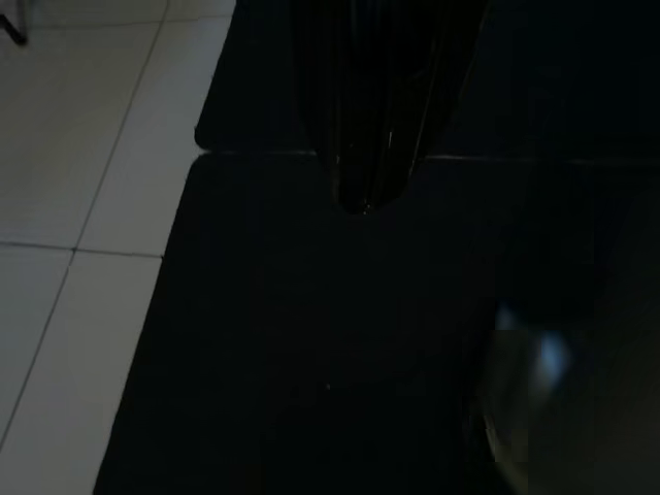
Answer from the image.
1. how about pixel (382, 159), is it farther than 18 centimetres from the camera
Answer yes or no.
No
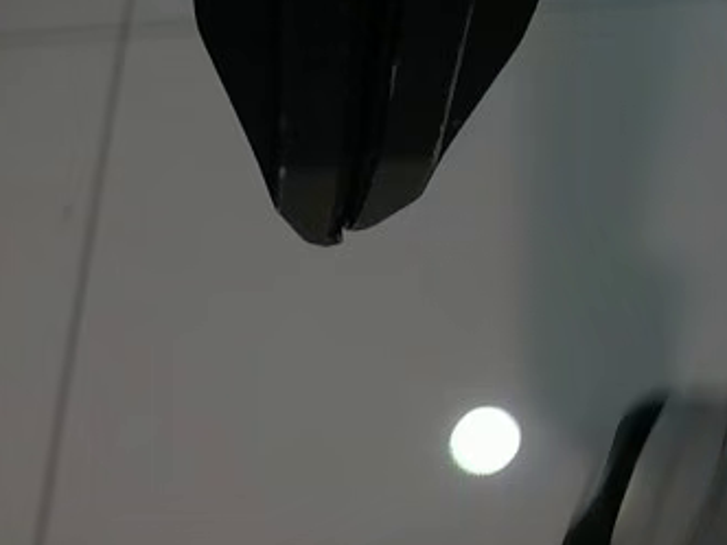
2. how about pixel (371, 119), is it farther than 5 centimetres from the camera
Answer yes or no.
Yes
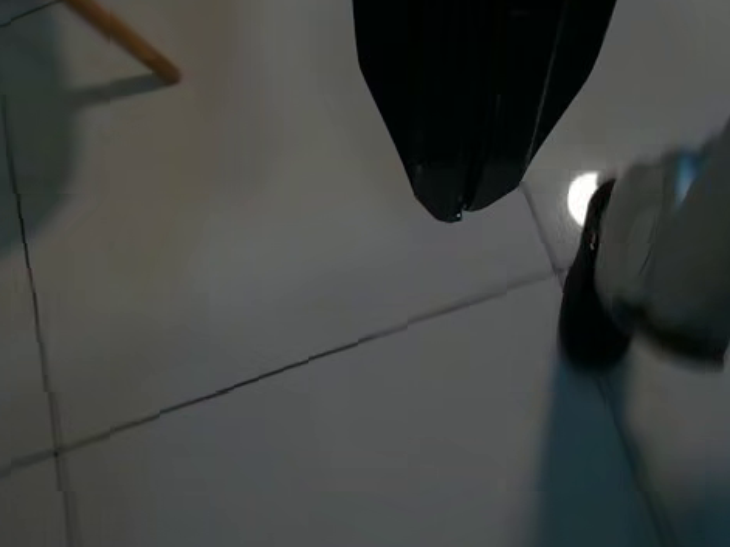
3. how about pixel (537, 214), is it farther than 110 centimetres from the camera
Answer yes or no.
No
